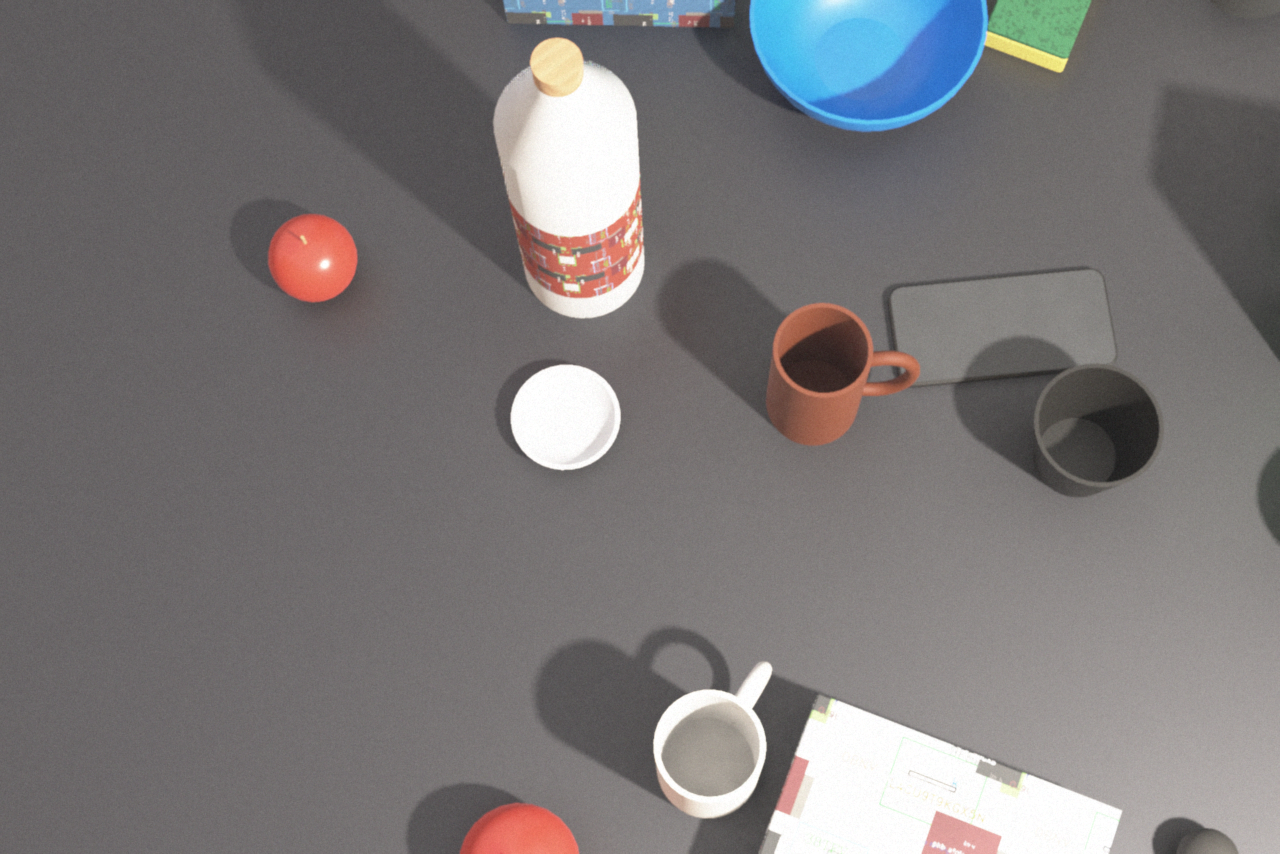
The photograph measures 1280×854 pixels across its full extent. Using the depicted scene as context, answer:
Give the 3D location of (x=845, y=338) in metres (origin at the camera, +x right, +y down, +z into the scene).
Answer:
(0.140, -0.060, 1.285)

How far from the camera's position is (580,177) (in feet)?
3.75

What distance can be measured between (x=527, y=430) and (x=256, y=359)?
20.7 cm

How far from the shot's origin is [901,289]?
53.55 inches

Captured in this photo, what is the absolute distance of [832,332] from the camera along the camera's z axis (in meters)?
1.29

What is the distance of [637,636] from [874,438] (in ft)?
0.72

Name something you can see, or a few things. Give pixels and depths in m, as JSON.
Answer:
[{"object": "bottle", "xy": [572, 180], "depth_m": 1.142}, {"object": "mug", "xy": [712, 748], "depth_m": 1.274}]

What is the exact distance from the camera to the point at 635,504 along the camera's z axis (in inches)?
52.27

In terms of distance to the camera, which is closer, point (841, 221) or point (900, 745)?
point (900, 745)

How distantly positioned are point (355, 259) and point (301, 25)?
214mm

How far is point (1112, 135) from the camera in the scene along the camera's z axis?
140.0cm

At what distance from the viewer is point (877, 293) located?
4.490ft

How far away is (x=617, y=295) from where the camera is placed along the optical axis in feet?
4.42

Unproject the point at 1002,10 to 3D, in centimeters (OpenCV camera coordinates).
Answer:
(27.0, -31.0, 140.2)

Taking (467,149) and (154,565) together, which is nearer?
(154,565)

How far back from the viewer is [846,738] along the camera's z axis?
1.22m

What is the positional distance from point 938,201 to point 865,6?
0.17 meters

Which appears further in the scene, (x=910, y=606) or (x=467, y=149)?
(x=467, y=149)
